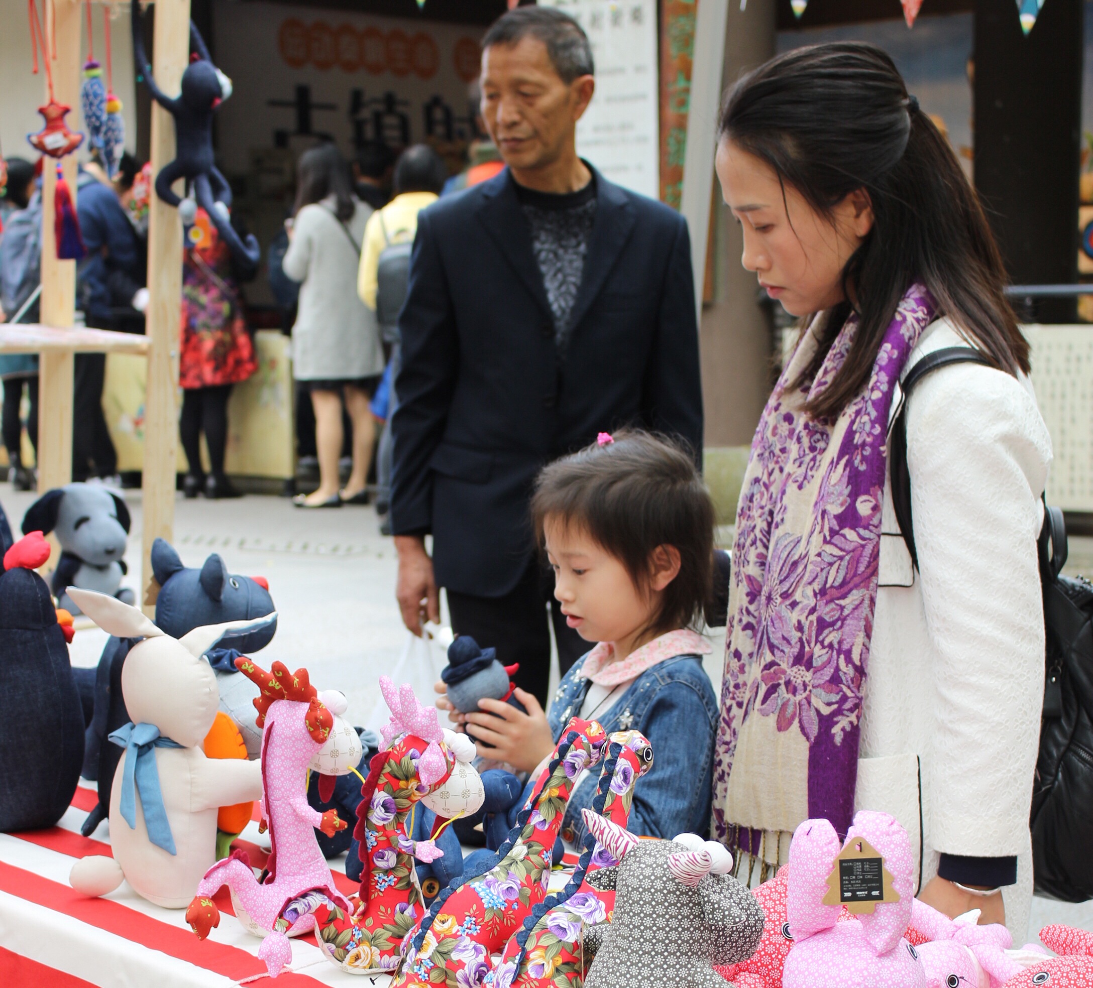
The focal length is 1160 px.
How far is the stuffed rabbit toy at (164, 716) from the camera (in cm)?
139.8
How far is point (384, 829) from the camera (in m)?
1.205
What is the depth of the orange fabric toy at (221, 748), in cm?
149.8
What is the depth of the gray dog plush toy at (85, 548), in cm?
289.5
